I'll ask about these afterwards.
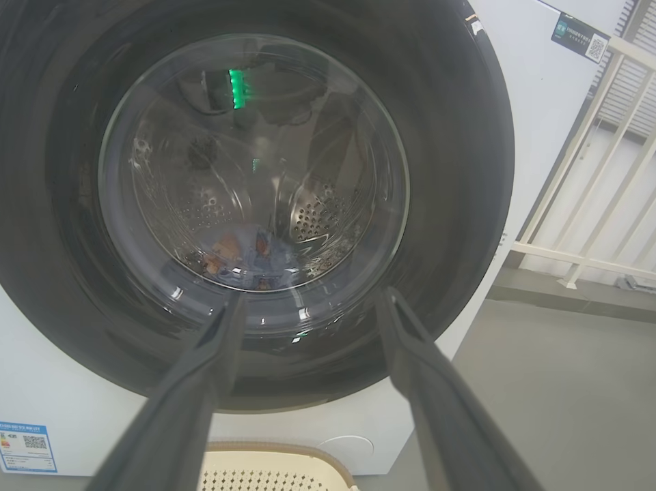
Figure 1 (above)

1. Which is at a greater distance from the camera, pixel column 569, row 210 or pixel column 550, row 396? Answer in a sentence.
Pixel column 569, row 210 is more distant.
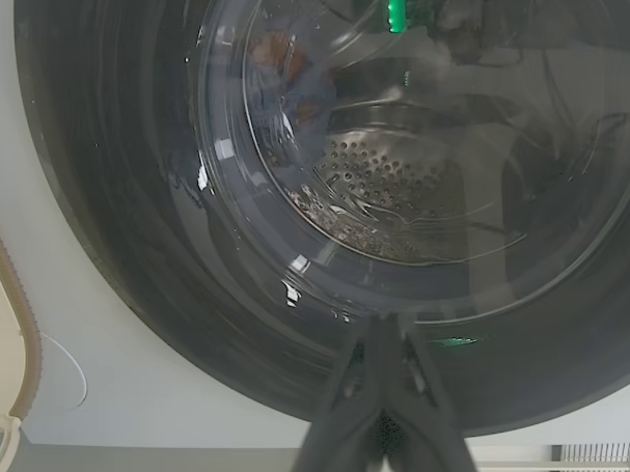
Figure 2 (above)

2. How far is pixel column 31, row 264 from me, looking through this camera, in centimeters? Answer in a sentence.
It's 45.3 cm away.
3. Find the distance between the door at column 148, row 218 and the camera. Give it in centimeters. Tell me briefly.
37.9 cm, roughly.
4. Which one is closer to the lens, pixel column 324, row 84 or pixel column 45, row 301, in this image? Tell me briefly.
Looks like pixel column 324, row 84.
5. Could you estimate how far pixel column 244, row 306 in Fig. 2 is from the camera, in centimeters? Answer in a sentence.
I'd estimate 39.8 cm.
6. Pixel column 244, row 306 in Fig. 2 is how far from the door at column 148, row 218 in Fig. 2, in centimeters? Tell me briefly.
Roughly 9.2 cm in a straight line.
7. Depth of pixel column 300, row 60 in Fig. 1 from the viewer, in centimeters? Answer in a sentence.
The camera is 28.2 cm from pixel column 300, row 60 in Fig. 1.
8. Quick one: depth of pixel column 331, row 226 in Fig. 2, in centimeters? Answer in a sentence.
It's about 40.6 cm away.
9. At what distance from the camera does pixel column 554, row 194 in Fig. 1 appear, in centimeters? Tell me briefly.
Roughly 136.1 cm.
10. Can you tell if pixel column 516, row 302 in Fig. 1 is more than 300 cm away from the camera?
nope
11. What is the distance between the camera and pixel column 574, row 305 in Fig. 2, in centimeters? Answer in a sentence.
That's 34.5 cm.
